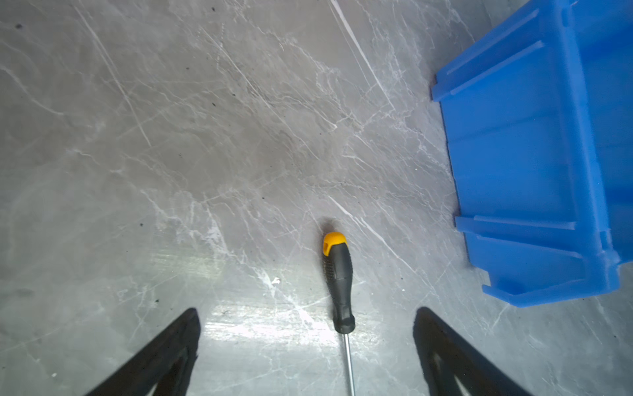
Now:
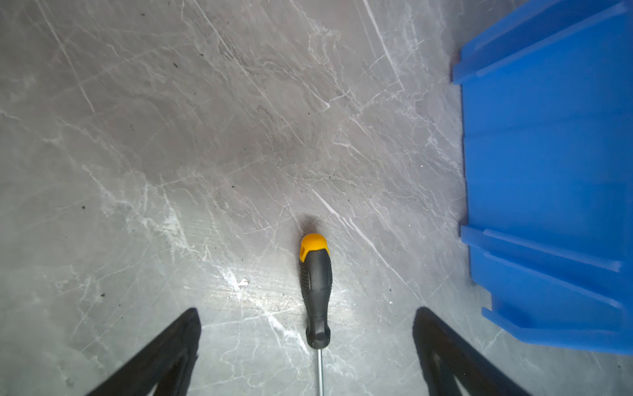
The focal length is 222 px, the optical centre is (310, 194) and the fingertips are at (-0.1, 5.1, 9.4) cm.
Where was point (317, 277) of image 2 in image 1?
[340, 267]
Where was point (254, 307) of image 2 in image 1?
[286, 302]
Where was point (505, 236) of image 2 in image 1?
[491, 218]
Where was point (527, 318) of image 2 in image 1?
[519, 287]
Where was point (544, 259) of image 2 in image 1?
[523, 231]
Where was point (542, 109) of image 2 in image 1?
[504, 116]
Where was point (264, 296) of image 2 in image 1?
[294, 291]
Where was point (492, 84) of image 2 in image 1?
[464, 100]
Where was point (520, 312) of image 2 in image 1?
[513, 283]
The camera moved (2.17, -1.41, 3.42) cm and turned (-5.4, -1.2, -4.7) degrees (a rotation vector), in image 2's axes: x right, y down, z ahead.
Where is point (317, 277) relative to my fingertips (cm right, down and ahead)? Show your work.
In image 1: (340, 267)
Lens distortion: small
Corrected for the turn = (340, 267) rotated by (5.4, 1.2, 4.7) degrees = (339, 247)
Shift in y = 247 - 277 = -30 px
Pixels from centre = 247 - 194 = 53 px
Depth = (focal length * move down - pixels from centre * move ahead) / shift = (222 * (-1.41) - 53 * 3.42) / (-30) = (-313.02 - 181.26) / (-30) = -494.28 / (-30) = 16.5 cm
Right of the camera: about 0.5 cm
Down from the camera: about 5.8 cm
From the fingertips = (right, down, depth) - fingertips = (0.5, 5.8, 16.5) - (-0.1, 5.1, 9.4) = (0.6, 0.7, 7.1) cm
Between the fingers? no
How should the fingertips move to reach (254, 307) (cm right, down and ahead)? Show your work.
In image 1: (286, 302)
Lens distortion: small
Corrected for the turn = (286, 302) rotated by (5.4, 1.2, 4.7) degrees = (284, 275)
Shift in y = 275 - 307 = -32 px
Pixels from centre = 275 - 194 = 81 px
Depth = (focal length * move down - pixels from centre * move ahead) / shift = (222 * (-1.41) - 81 * 3.42) / (-32) = (-313.02 - 277.02) / (-32) = -590.04 / (-32) = 18.4 cm
Right of the camera: about -4.7 cm
Down from the camera: about 8.7 cm
From the fingertips = (right, down, depth) - fingertips = (-4.7, 8.7, 18.4) - (-0.1, 5.1, 9.4) = (-4.6, 3.6, 9.0) cm
Between the fingers? no
